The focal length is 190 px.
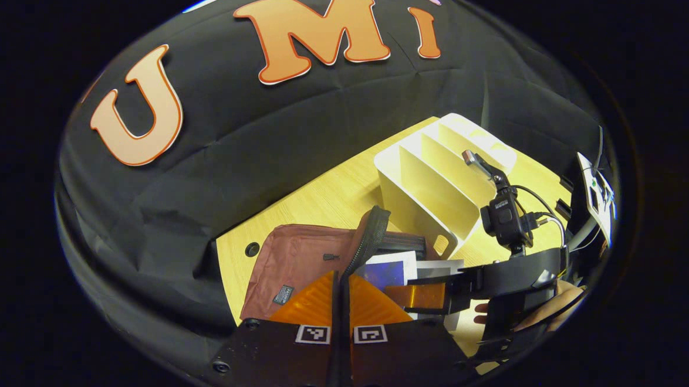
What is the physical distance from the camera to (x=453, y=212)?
14.11 inches

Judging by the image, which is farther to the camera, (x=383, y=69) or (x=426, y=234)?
(x=383, y=69)

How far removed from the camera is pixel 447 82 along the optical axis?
62.8 cm

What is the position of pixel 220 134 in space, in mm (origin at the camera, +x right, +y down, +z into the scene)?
(-271, -152, 330)

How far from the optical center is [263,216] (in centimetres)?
58.6

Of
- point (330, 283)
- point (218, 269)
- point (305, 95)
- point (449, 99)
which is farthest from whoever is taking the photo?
point (449, 99)

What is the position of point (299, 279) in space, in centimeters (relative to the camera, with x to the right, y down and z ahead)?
(-9.1, 20.0, 34.0)

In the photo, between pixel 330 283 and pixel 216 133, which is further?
pixel 216 133

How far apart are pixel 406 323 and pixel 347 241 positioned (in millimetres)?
328

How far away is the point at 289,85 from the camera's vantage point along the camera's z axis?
0.342 meters

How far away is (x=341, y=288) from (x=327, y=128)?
19.00 inches

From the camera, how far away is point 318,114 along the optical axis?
449 millimetres

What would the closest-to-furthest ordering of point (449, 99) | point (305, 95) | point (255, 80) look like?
1. point (255, 80)
2. point (305, 95)
3. point (449, 99)

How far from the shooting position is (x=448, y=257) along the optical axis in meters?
0.313

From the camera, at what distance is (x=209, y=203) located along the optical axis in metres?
0.431

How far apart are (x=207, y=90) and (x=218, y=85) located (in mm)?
25

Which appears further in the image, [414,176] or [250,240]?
[250,240]

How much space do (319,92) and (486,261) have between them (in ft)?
2.010

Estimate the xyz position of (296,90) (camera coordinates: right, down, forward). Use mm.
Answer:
(-106, -273, 362)

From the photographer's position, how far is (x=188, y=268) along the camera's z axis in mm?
377

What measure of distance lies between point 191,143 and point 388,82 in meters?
0.577

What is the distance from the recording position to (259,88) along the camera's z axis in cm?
30.9

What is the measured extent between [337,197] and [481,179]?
415 millimetres
